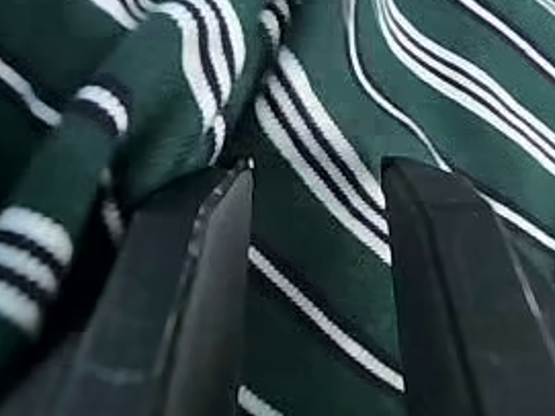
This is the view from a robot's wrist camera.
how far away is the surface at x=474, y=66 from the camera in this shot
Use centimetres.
It's roughly 15 cm from the lens.
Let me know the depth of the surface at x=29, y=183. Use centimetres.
I'd say 7 cm.
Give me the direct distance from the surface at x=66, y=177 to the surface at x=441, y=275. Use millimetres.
Around 44 mm, point to point.
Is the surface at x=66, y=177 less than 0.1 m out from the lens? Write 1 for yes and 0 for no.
1
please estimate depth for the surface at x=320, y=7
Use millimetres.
The depth is 117 mm.
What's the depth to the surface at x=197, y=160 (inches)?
4 in, roughly.
